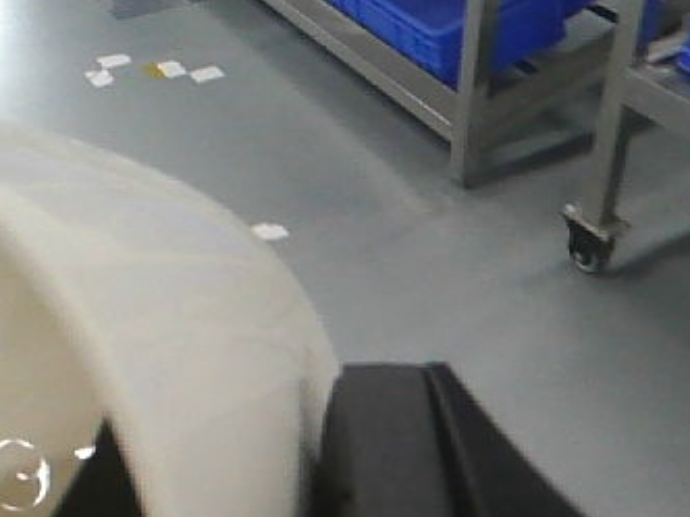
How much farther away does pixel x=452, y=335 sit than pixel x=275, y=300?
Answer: 1.45 m
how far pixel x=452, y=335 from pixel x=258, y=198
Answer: 0.46 m
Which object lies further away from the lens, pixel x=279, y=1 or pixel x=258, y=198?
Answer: pixel x=279, y=1
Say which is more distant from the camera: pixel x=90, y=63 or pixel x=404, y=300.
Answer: pixel x=90, y=63
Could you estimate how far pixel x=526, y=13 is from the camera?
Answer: 1.79 m
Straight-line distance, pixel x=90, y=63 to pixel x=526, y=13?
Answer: 0.95 m
